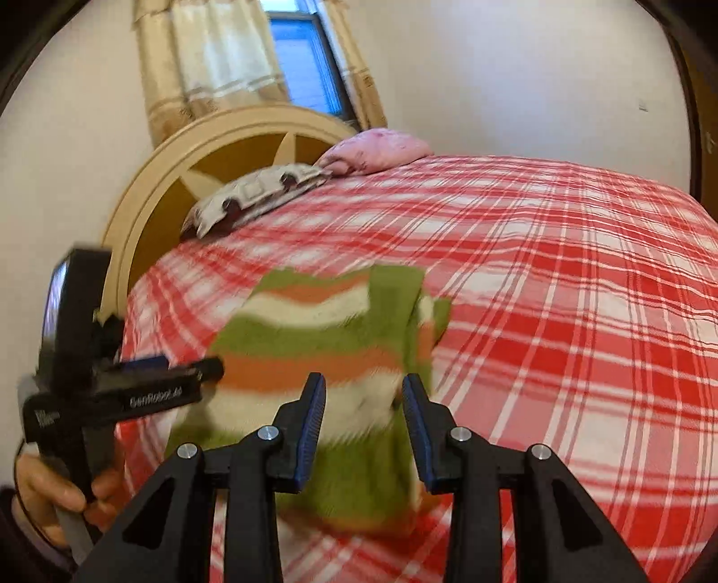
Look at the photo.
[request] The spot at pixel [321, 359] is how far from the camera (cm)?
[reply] 21.1 centimeters.
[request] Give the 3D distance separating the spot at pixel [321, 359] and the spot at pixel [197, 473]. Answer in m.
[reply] 0.158 meters.
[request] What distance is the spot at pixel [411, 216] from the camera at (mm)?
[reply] 547 millimeters.
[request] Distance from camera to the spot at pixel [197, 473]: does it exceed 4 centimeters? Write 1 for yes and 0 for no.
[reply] 1
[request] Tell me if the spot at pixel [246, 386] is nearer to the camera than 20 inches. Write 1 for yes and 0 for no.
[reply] 1
